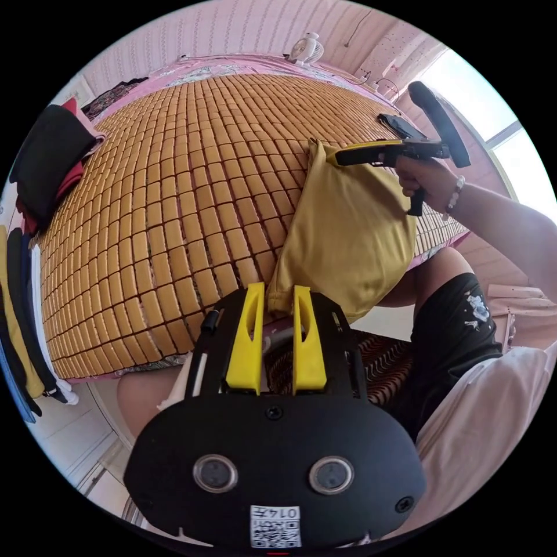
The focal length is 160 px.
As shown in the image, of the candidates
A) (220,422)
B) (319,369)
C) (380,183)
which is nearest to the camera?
(220,422)

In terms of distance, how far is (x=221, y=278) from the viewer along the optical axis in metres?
0.159

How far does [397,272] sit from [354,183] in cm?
14.6

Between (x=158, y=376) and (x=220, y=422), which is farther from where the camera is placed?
(x=158, y=376)

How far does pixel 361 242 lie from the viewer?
19.1 centimetres

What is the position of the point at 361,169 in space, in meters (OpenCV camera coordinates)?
(0.132, -0.186, 0.205)

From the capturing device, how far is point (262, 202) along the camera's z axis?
0.180 m

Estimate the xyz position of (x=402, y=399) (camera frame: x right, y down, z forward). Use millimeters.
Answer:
(192, 179, 174)

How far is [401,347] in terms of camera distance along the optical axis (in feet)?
0.885

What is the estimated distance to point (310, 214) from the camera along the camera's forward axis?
0.602 feet

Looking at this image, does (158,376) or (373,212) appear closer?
(158,376)

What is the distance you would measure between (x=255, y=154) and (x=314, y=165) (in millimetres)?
87

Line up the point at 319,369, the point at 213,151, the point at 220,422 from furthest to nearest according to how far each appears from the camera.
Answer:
1. the point at 213,151
2. the point at 319,369
3. the point at 220,422

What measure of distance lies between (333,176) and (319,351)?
9.10 inches

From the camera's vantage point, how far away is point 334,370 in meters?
0.065

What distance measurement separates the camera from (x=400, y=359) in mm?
241

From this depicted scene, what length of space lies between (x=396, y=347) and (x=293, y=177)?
14.52 inches

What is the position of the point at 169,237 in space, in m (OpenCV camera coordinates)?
(-0.122, -0.053, 0.153)

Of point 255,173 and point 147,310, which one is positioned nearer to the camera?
point 147,310

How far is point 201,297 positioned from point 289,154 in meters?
0.237

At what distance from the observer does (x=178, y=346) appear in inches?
5.62

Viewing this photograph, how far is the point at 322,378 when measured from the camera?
6.2 cm

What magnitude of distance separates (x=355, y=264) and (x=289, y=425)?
182mm
